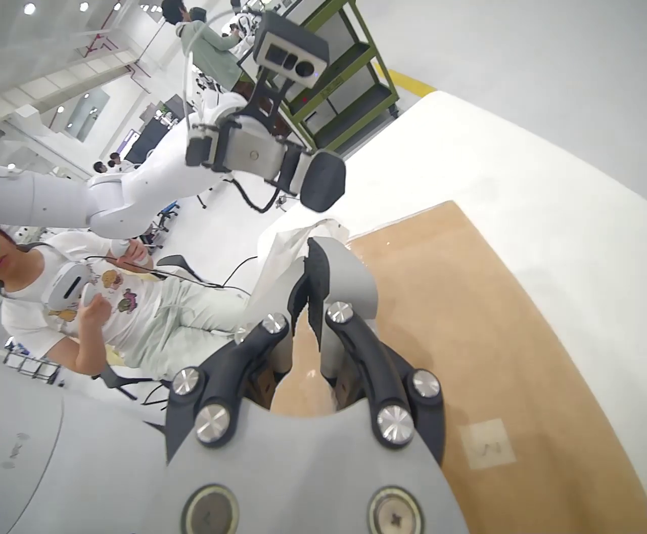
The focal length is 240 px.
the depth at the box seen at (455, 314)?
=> Somewhere near 14.6cm.
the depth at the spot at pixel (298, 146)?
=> Somewhere near 23.5cm.
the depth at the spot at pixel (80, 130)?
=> Somewhere near 466.6cm.
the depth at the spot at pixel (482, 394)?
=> Somewhere near 12.0cm.
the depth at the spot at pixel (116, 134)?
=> Somewhere near 489.7cm.
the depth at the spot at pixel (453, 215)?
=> Somewhere near 18.1cm.
